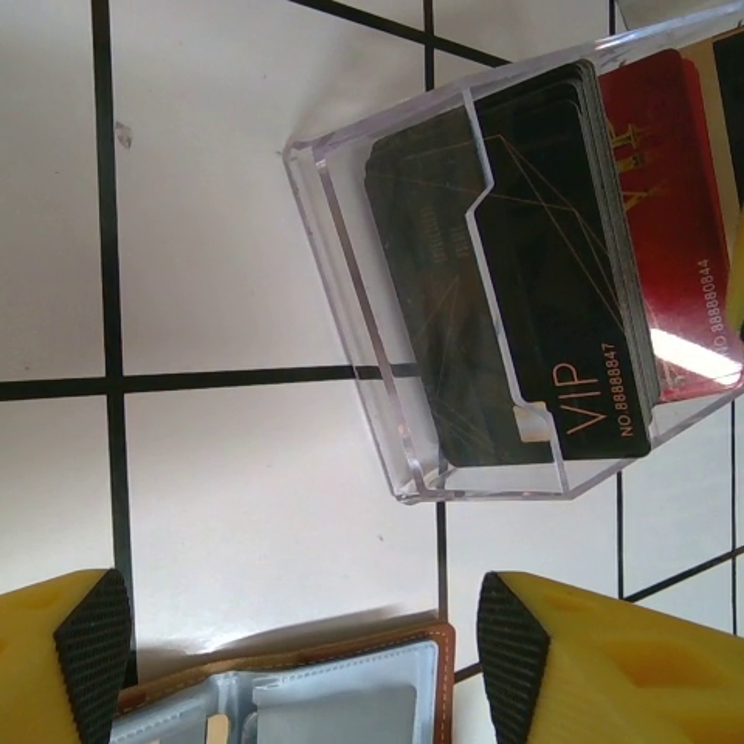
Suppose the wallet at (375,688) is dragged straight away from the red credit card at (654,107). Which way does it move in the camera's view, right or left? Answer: left
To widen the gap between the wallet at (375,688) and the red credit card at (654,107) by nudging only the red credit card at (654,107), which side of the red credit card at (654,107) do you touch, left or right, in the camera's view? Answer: left
